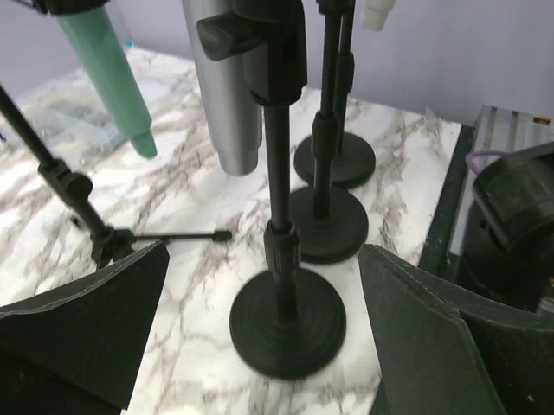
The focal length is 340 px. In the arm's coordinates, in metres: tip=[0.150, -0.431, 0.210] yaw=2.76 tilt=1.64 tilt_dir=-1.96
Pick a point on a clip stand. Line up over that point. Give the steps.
Clip stand: pixel (287, 323)
Spot straight below the gripper: (282, 387)
Gap right in the picture: about 0.006 m
Gap up in the picture: about 0.051 m
Picture right, in the arm's axes = (cos(yaw), sin(yaw)) = (cos(2.76), sin(2.76)) = (-0.928, 0.372)
Picture up, in the arm's axes = (-sin(yaw), cos(yaw)) = (-0.372, -0.928)
Move = gap right * picture right + gap up * picture up = 0.006 * (-0.928, 0.372) + 0.051 * (-0.372, -0.928) = (-0.025, -0.045) m
Goal = tip + move = (0.150, -0.431) + (-0.025, -0.045) = (0.125, -0.476) m
Distance to move = sqrt((-0.025)^2 + (-0.045)^2) = 0.051 m
Lined up already (within 0.02 m)? 0.051 >= 0.02, so no
